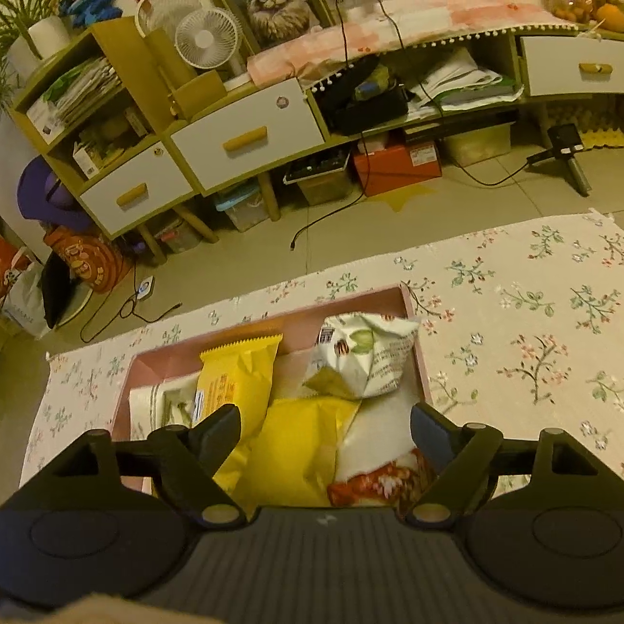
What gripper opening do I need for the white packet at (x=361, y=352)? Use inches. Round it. approximately 2 inches
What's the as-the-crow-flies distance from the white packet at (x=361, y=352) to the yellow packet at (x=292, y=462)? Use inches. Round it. approximately 3 inches
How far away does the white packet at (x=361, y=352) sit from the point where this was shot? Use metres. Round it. approximately 0.20 metres
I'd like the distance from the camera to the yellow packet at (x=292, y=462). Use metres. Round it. approximately 0.18 metres
